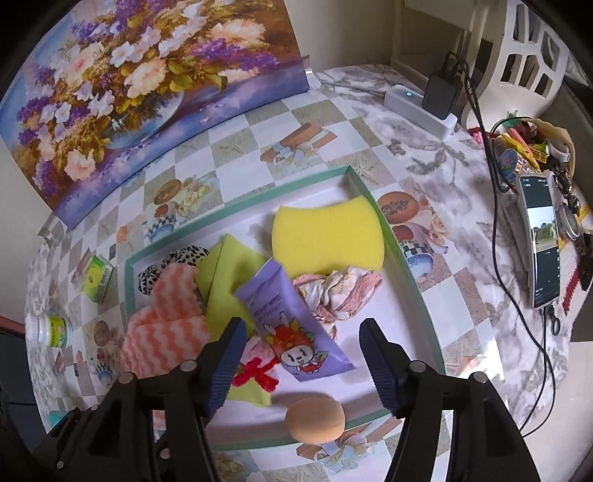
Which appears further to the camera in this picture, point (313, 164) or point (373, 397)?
point (313, 164)

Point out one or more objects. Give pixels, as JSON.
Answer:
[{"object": "green-rimmed tray", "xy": [404, 256]}]

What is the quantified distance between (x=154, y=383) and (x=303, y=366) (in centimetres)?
11.9

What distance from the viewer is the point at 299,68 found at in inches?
10.90

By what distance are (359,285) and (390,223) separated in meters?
0.10

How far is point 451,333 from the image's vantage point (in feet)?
0.60

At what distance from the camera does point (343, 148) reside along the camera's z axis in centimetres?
26.4

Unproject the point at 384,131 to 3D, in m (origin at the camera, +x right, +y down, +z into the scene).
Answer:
(0.117, -0.181, 0.266)

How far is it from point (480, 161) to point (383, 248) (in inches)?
9.70

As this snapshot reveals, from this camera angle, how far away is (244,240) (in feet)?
0.78

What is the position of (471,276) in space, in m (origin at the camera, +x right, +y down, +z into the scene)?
(0.184, 0.017, 0.194)

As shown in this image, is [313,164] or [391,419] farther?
[313,164]

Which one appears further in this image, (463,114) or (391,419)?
(463,114)

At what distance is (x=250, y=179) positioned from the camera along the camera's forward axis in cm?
26.6

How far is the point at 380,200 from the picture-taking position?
23.6 centimetres

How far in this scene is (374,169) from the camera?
249 mm

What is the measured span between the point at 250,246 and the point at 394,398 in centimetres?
20.0

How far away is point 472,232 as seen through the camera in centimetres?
20.9
